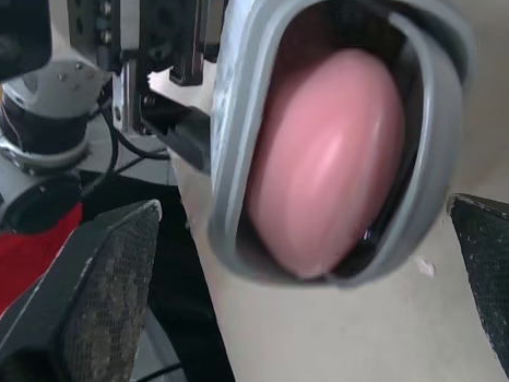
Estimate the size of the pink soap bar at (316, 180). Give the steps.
Physical size ≈ 4.3 cm
Edge pixels: (282, 267), (368, 53)
Size in the image = √((368 − 282)² + (267 − 53)²) = 231 px
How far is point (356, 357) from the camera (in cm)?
15.4
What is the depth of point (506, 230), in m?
0.078
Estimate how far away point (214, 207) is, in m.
0.086
